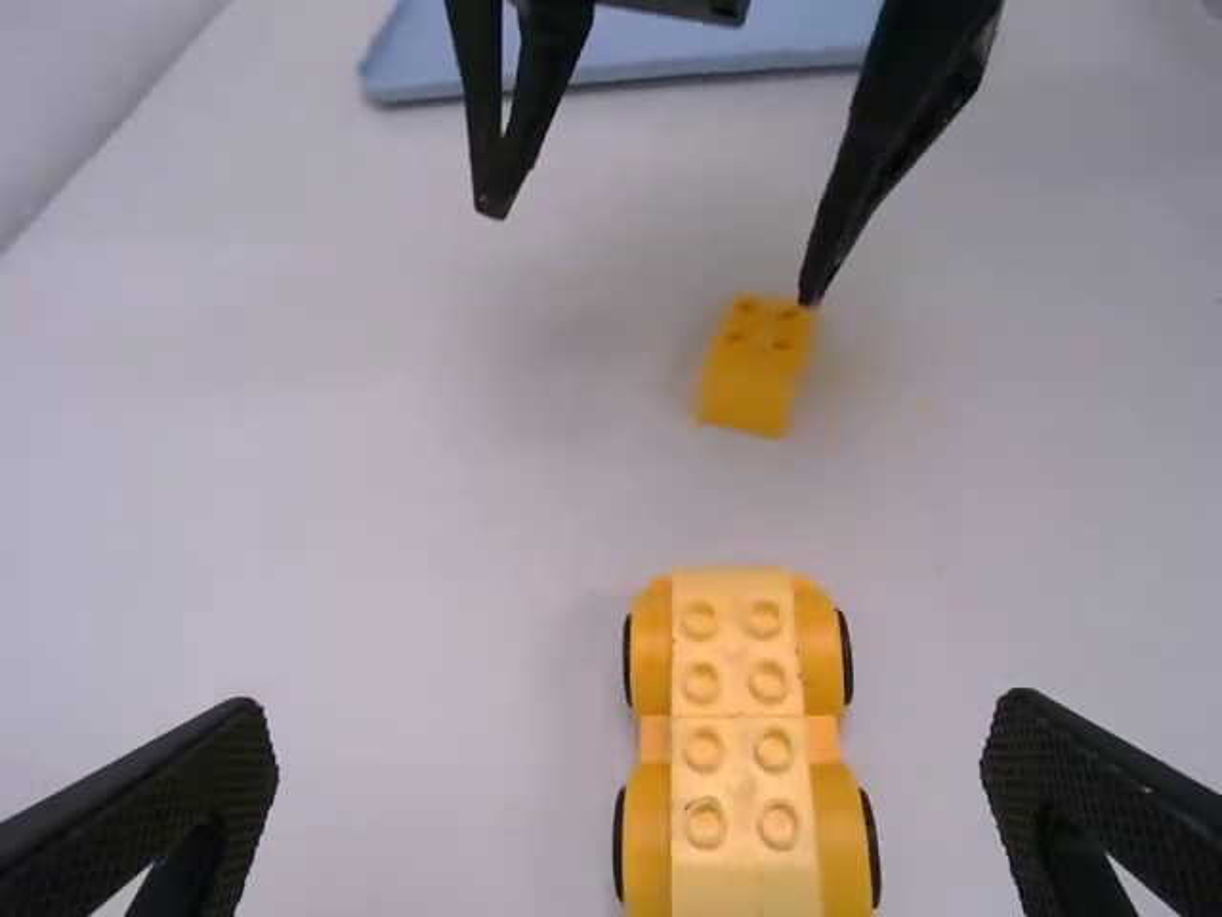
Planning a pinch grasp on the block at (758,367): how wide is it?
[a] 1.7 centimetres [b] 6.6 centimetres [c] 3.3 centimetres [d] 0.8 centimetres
c
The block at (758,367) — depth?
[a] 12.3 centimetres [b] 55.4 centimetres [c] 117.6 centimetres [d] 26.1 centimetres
d
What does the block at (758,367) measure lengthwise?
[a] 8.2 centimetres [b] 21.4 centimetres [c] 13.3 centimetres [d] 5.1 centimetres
d
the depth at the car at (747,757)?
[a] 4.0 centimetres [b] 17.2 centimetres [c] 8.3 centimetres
b
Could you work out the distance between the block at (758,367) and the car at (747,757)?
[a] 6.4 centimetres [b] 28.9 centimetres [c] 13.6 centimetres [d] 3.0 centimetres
c
